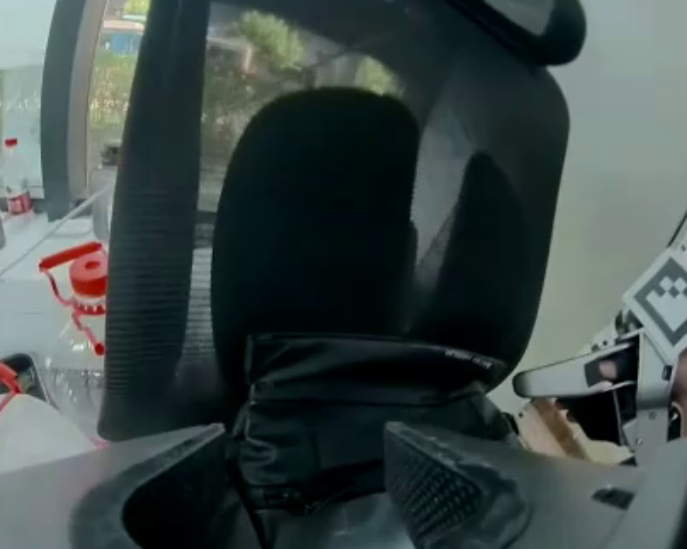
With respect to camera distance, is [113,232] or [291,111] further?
[291,111]

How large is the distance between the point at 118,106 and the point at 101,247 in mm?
426

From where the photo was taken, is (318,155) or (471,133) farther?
(471,133)

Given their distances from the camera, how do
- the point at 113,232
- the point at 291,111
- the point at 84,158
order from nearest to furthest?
the point at 113,232
the point at 291,111
the point at 84,158

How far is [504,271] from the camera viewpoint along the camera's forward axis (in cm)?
25.7

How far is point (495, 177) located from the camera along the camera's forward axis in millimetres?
235

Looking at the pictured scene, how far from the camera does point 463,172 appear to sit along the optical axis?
0.221 meters

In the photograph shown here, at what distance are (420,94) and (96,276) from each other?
0.395 m

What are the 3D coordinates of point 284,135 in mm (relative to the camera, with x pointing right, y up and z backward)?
(-34, 87, -148)

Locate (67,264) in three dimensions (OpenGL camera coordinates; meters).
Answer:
(-0.400, 0.029, -0.251)

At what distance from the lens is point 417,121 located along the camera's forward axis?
0.187m

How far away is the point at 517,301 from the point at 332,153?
0.256 metres

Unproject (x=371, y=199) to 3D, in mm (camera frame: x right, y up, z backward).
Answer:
(20, 52, -177)

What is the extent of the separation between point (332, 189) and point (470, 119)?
160 mm

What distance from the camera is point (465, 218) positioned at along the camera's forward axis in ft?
0.753

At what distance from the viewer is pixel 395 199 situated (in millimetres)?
184

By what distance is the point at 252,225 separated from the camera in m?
0.151

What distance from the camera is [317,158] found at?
158mm

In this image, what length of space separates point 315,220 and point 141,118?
11.3 cm

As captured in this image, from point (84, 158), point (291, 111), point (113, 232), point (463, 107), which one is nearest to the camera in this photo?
point (113, 232)

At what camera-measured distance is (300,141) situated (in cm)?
15.3

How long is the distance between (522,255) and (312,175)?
243 mm

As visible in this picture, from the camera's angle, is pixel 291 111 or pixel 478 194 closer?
pixel 291 111
